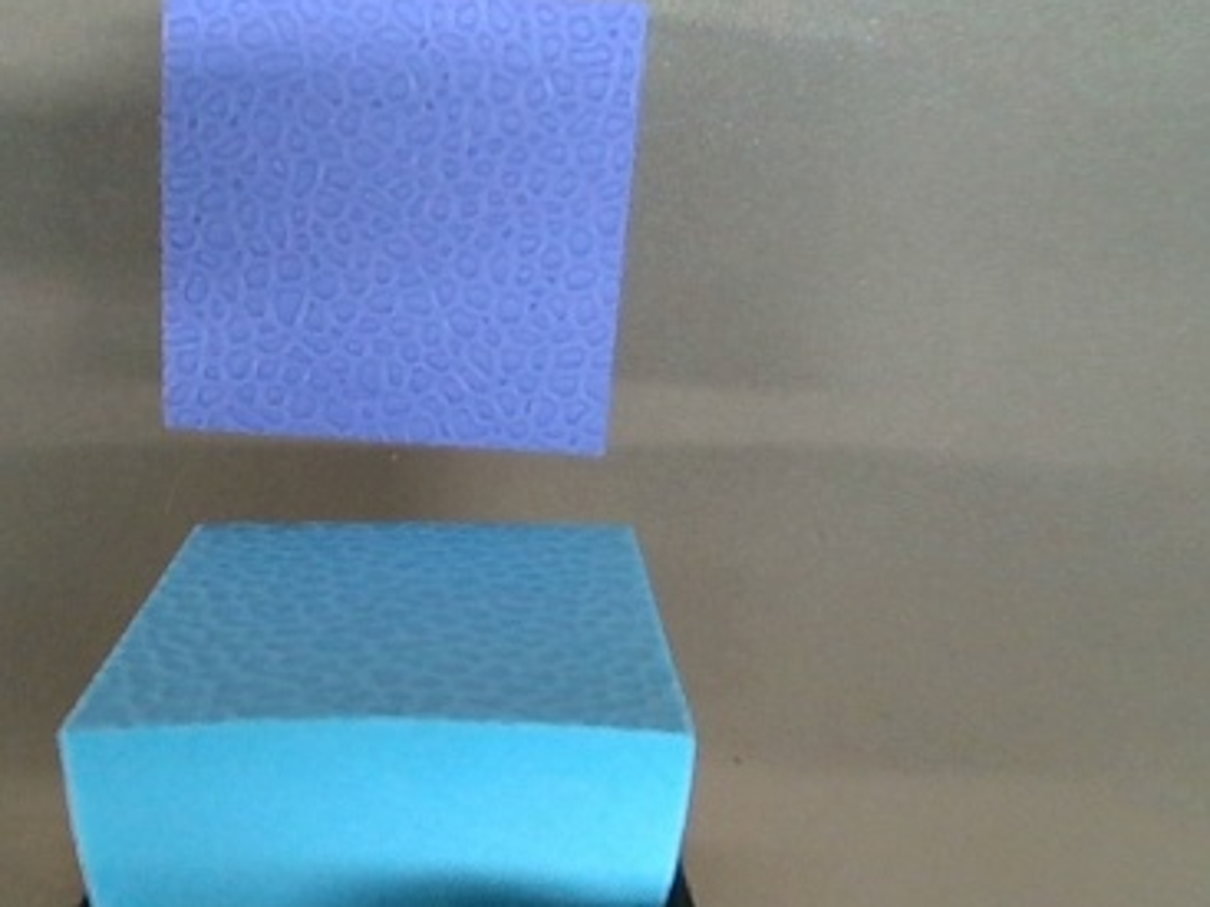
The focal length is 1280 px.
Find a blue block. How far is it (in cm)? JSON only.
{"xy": [384, 756], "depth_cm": 11.9}
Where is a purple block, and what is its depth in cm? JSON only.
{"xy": [397, 163], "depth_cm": 15.7}
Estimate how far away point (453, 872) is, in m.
0.122
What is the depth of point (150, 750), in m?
0.118
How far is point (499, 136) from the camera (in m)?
0.156
